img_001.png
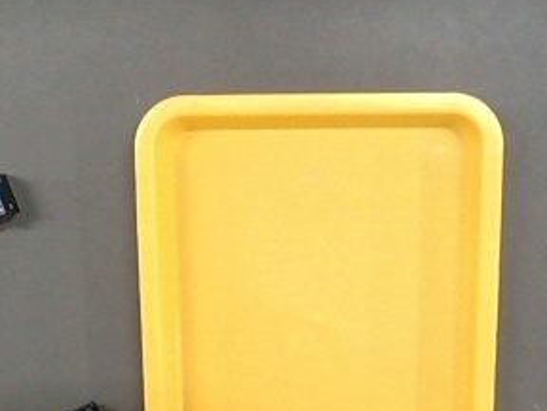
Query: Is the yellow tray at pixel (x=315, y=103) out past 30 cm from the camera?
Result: Yes.
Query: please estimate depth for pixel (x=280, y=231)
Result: Pixel (x=280, y=231) sits about 56.5 cm away.
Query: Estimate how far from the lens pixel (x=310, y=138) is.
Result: Depth: 56.0 cm.
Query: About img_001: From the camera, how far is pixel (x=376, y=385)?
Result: About 56.8 cm.
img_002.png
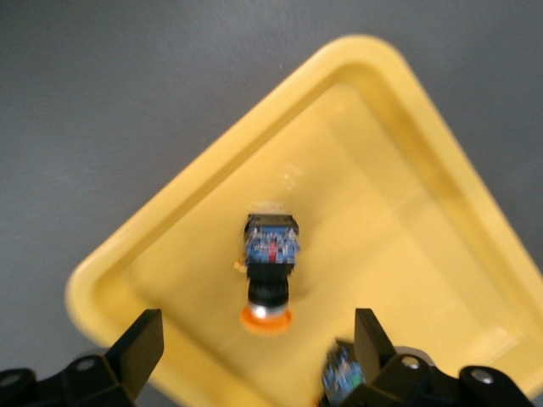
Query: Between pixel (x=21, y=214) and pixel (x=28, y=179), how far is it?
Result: I get 2.6 cm.
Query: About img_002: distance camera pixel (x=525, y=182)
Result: Roughly 25.6 cm from the viewpoint.
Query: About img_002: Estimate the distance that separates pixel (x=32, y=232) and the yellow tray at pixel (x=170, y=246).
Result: Close to 9.3 cm.
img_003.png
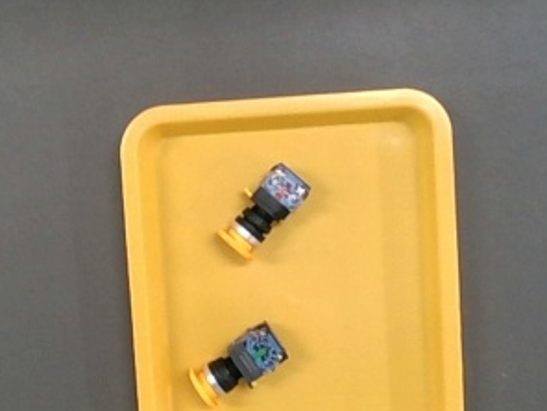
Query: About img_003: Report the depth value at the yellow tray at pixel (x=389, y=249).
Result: Estimated at 60.9 cm.
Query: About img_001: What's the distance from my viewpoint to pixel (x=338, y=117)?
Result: 53.8 cm.
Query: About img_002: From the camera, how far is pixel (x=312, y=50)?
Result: Depth: 21.3 cm.
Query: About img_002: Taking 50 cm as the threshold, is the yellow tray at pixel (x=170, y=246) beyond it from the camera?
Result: No.
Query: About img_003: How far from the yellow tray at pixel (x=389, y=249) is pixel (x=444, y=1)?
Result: Around 20.7 cm, point to point.
